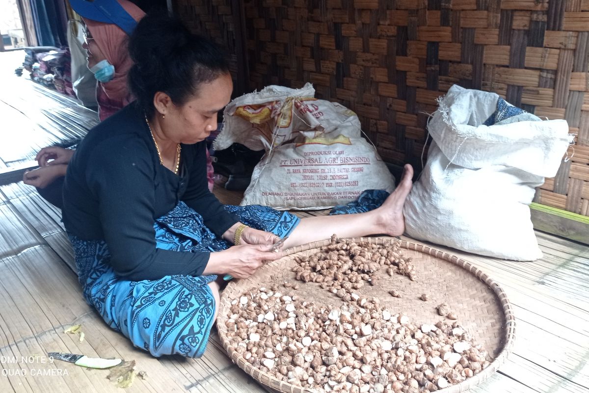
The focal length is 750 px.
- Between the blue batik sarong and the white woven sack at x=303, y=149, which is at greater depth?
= white woven sack
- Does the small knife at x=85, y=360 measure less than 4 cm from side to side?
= Yes
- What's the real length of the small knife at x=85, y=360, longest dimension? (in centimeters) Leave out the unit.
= 18
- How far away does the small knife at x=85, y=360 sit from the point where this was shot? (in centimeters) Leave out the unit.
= 181
